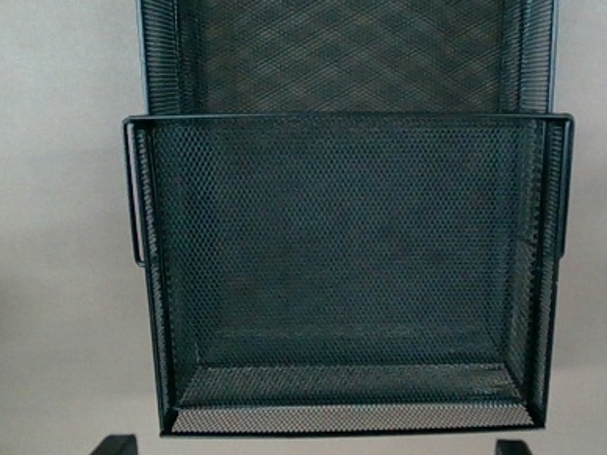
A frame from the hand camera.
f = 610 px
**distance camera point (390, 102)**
47.8 cm, roughly.

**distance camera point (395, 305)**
51.1 cm, roughly.

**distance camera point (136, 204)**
37.7 cm, roughly.

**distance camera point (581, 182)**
48.2 cm, roughly.

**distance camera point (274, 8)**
46.7 cm, roughly.

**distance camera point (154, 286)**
37.7 cm, roughly.

